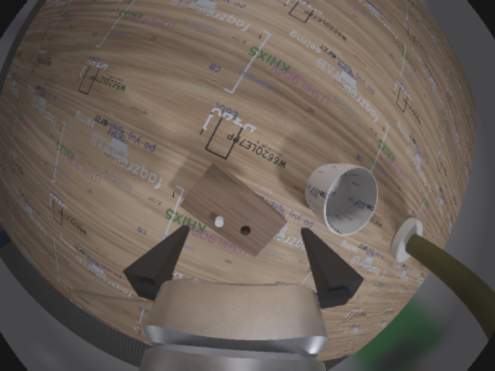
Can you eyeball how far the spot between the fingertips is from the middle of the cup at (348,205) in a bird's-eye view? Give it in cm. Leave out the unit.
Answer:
11
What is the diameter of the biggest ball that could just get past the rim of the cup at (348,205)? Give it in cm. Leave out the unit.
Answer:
7
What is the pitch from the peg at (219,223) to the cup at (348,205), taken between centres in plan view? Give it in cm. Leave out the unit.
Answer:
13
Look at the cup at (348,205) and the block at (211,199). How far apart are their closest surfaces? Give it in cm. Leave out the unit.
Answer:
3
